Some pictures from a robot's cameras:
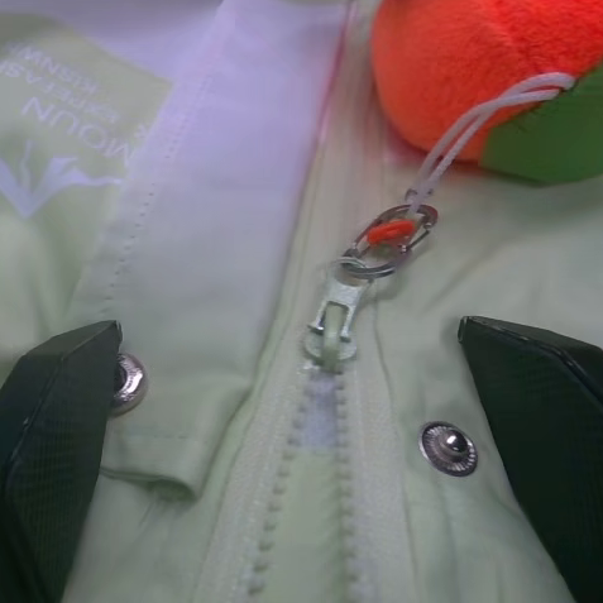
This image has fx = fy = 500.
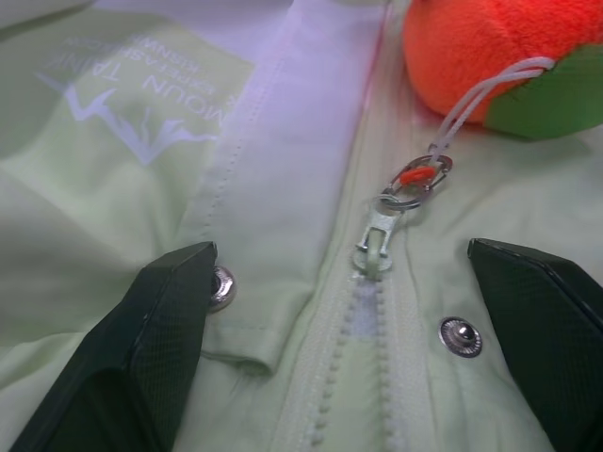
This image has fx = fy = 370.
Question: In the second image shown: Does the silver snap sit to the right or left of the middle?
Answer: Right

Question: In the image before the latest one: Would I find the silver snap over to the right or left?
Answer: Right

